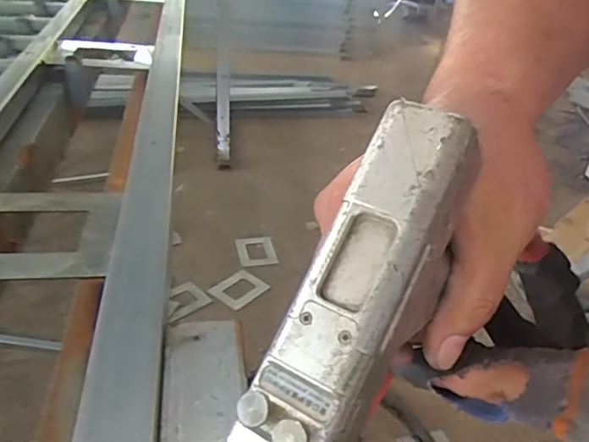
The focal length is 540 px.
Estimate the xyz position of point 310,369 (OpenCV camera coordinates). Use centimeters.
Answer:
(0.5, 4.8, 17.4)

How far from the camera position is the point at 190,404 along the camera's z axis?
11.89 inches

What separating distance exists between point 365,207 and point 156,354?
0.183 m

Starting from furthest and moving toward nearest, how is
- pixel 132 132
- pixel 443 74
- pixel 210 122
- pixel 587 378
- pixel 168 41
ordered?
pixel 210 122 > pixel 168 41 > pixel 132 132 > pixel 443 74 > pixel 587 378

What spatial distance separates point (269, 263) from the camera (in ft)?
5.295

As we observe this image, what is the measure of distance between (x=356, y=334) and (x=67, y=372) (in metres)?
0.219

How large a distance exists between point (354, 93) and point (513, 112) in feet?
7.651

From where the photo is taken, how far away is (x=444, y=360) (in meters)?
0.232

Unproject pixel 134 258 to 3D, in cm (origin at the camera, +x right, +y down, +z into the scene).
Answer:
(-11.6, 2.7, 39.1)

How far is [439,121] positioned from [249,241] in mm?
1515

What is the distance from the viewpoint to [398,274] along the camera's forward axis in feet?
0.578

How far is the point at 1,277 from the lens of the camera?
0.389m

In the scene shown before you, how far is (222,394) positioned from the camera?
1.017 feet

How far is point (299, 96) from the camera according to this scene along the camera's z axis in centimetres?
246.3

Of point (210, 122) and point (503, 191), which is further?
point (210, 122)

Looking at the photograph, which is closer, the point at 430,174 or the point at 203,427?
the point at 430,174

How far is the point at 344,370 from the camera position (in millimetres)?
170

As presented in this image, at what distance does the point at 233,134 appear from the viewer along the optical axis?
2.130 meters

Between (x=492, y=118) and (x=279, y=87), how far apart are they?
7.566ft

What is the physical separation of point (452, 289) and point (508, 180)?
5.1cm

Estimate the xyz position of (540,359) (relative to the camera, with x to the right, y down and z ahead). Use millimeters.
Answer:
(100, 56, 219)

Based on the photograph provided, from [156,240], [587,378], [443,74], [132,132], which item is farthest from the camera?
[132,132]

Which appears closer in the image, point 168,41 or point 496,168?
point 496,168
